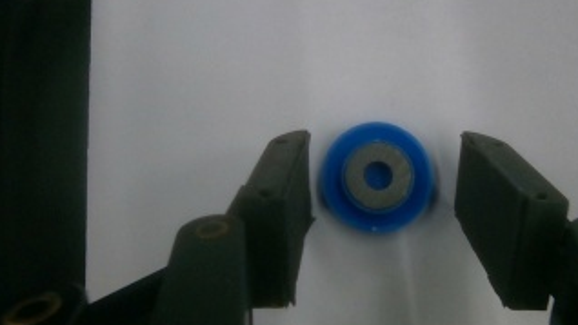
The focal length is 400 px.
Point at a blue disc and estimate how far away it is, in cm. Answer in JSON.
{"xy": [377, 180], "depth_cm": 10.5}
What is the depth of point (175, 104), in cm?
11.2
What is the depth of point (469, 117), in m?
0.110
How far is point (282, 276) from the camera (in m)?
0.071
